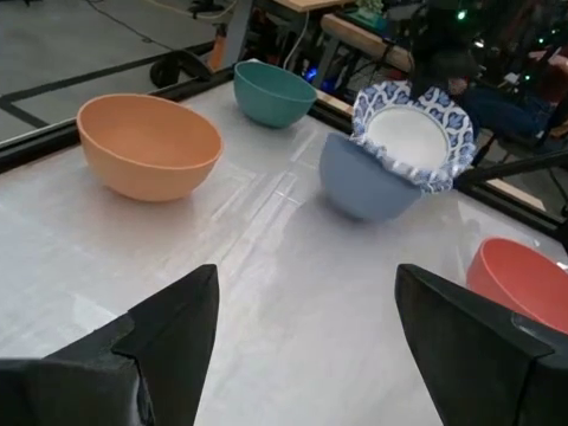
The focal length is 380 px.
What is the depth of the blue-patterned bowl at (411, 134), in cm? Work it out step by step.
True size: about 18.0 cm
Opposite edges: (356, 97), (470, 162)
Size in the image = sqrt((470 - 356)^2 + (162 - 97)^2) = 131 px
Distance = focal length * true size / size in the image = 380 * 18.0 / 131 = 52.2 cm
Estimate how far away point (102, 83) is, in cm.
223.0
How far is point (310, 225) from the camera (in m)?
0.500
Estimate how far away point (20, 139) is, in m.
0.409
